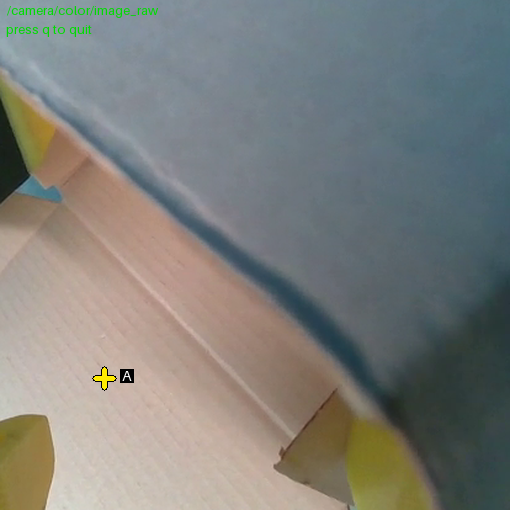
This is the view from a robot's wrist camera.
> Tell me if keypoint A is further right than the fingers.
no
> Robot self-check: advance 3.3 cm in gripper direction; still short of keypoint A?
yes
